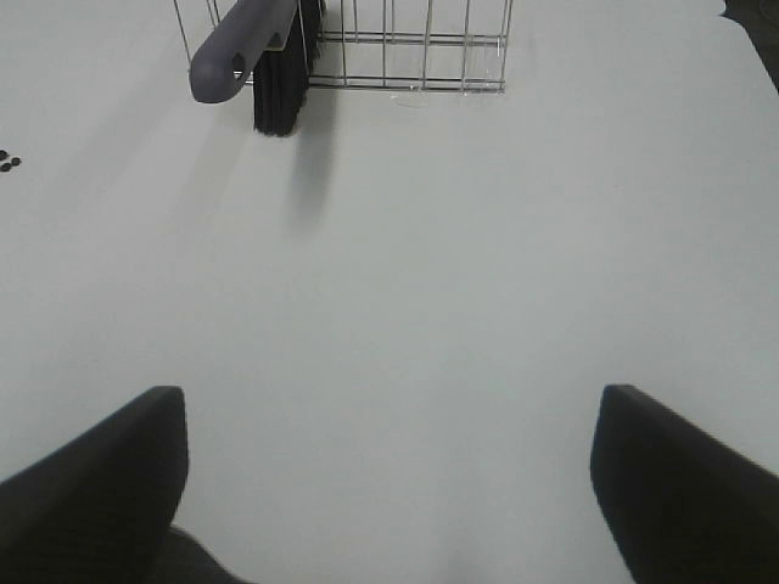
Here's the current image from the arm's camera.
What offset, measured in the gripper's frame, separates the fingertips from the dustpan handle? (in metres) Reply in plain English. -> Estimate: 0.090 m to the left, 0.062 m up and 0.287 m forward.
